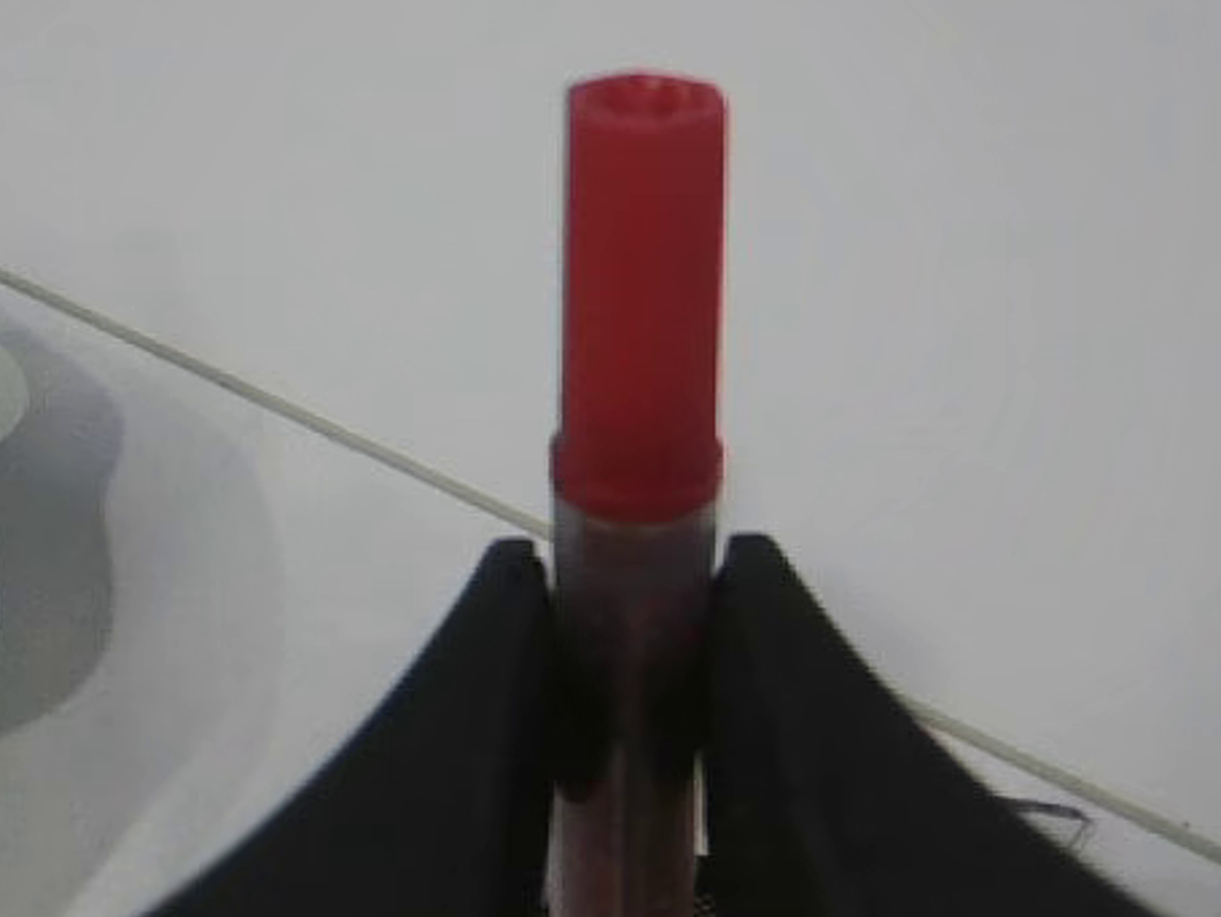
Q: Give your best guess for how wide the red cap near (638,458) is.
A: 0.012 meters.
Q: Give an estimate of the overall length of the red cap near (638,458).
A. 0.019 meters
B. 0.010 meters
C. 0.036 meters
A: C.
